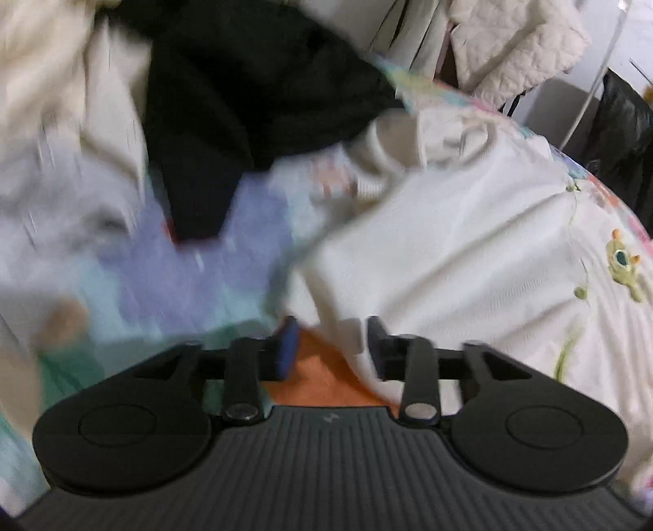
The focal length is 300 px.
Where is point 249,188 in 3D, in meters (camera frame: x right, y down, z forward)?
(-0.071, -0.066, 0.257)

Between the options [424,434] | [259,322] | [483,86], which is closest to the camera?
[424,434]

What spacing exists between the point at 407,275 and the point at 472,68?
3.296ft

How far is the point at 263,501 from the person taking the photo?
0.039 metres

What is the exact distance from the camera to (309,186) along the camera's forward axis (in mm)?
276

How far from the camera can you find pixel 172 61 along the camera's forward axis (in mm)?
230

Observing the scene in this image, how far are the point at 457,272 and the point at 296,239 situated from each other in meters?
0.130

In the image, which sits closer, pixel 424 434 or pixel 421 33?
pixel 424 434

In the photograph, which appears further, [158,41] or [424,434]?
[158,41]

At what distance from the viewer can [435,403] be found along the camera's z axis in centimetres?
6.5

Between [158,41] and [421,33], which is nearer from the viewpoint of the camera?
[158,41]

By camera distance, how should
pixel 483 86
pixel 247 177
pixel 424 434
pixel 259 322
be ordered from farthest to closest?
pixel 483 86
pixel 247 177
pixel 259 322
pixel 424 434

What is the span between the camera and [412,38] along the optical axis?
849mm

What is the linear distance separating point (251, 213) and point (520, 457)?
0.234 metres

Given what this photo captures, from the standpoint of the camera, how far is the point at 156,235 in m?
0.205

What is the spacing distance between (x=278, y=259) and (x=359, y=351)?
91 millimetres

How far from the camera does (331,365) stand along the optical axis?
0.172m

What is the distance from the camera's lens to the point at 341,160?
0.318 meters

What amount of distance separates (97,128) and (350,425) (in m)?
0.288

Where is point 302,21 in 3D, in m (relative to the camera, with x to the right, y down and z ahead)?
(-0.038, -0.324, 0.314)

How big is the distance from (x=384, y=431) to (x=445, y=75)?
1.163m

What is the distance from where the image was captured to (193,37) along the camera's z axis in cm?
23.3

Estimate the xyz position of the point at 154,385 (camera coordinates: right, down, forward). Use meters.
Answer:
(-0.045, 0.031, 0.065)
